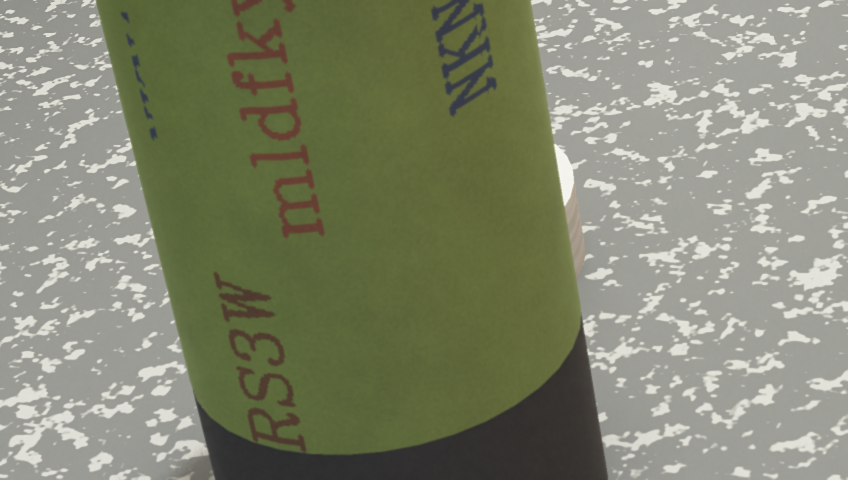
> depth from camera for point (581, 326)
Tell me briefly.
Point (581, 326) sits about 559 millimetres away.
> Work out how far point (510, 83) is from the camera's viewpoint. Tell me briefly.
I'd say 514 millimetres.
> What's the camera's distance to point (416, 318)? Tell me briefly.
Somewhere near 519 millimetres.
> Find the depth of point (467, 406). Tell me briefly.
531 millimetres.
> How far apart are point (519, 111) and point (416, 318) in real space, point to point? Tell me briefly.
Roughly 41 millimetres.
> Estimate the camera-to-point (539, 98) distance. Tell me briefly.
Point (539, 98) sits about 528 millimetres away.
